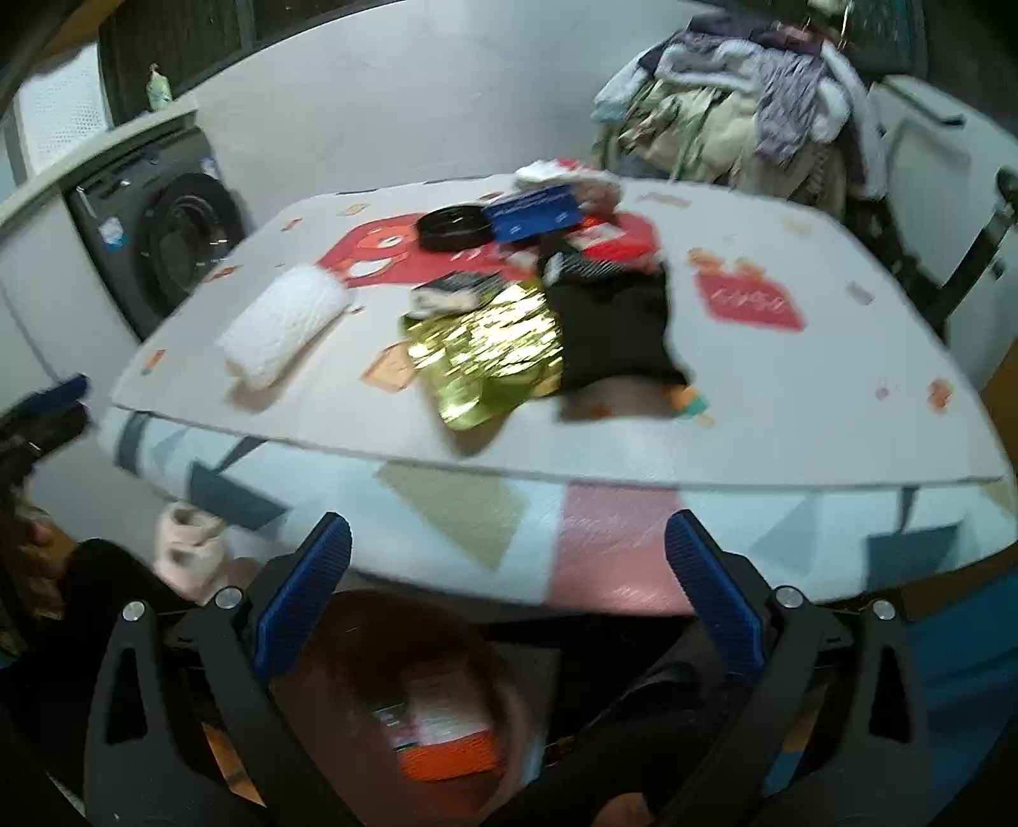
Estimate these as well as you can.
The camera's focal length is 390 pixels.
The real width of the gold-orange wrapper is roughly 0.085 metres.
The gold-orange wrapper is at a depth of 0.226 metres.
